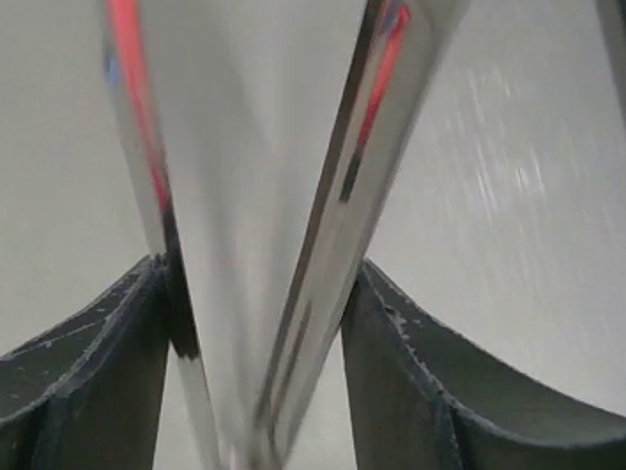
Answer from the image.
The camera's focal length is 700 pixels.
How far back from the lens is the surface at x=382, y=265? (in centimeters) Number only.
22
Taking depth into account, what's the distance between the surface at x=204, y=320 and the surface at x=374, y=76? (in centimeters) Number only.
9
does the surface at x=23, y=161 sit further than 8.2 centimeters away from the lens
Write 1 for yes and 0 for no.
1
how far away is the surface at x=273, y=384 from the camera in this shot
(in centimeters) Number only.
22
